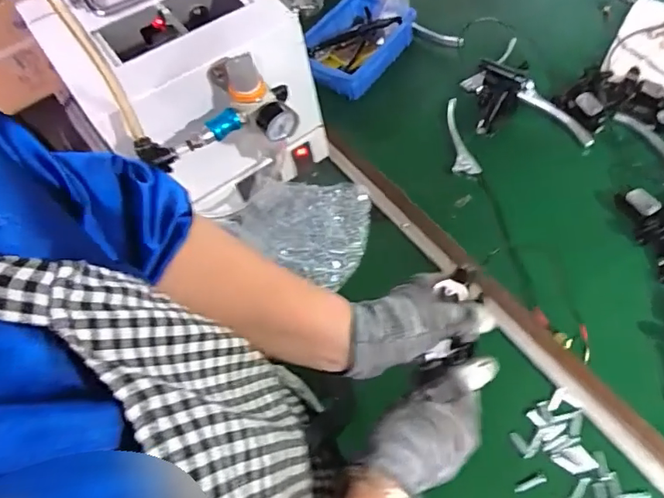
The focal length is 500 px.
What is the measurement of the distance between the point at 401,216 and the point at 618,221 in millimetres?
297

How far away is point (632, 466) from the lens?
524mm

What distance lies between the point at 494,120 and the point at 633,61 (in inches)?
9.98

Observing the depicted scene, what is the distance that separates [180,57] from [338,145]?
284mm

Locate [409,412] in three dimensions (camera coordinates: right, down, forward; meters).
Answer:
(0.062, 0.123, 0.401)

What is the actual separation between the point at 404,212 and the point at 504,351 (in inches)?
8.96

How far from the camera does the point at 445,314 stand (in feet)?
1.284

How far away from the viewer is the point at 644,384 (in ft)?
1.837

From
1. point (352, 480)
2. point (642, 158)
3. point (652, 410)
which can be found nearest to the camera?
point (352, 480)

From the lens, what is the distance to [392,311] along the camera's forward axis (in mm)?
391

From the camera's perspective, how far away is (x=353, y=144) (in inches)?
30.55

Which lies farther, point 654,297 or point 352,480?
point 654,297

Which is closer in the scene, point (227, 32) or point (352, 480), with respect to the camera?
point (352, 480)

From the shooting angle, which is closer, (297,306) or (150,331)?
(150,331)

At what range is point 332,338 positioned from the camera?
0.389 metres

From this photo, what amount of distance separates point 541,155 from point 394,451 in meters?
0.495

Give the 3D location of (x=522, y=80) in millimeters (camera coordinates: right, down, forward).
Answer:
(300, -266, 727)

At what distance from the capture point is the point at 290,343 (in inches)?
15.56

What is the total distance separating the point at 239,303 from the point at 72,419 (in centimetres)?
17.5

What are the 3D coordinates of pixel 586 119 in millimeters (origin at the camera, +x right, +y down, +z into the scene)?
(388, -197, 698)

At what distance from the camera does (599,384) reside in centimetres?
56.1

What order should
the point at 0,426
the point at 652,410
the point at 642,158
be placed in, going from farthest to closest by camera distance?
the point at 642,158 → the point at 652,410 → the point at 0,426

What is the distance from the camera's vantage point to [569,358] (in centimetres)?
57.6
